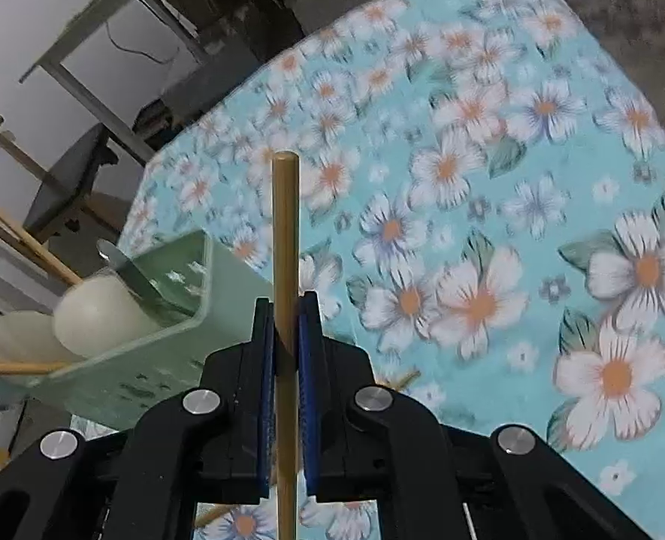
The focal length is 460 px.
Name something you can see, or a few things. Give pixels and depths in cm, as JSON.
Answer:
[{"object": "green utensil caddy", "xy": [167, 342], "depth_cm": 20.1}, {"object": "flowered bench", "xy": [551, 228], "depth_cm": 26.6}]

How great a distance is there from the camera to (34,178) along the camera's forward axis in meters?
1.35

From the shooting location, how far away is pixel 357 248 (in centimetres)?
34.9

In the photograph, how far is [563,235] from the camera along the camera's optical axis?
258 millimetres

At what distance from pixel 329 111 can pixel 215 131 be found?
18.6 cm

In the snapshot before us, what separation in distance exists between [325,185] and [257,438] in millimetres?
339

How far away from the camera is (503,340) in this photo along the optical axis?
252 mm

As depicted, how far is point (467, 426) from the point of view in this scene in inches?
9.40

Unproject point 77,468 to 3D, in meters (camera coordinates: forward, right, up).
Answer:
(0.064, -0.041, -0.035)

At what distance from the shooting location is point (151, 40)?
5.906ft

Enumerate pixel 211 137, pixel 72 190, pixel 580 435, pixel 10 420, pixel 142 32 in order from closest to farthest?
pixel 580 435, pixel 211 137, pixel 72 190, pixel 10 420, pixel 142 32

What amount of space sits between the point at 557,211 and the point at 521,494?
0.24 meters

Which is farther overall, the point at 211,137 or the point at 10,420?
the point at 10,420

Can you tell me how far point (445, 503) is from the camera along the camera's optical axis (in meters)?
0.06

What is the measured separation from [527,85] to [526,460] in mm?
329

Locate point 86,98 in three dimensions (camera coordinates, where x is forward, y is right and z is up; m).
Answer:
(1.009, -0.634, 0.429)

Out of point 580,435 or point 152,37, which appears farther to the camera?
point 152,37

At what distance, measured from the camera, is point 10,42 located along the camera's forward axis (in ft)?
4.16
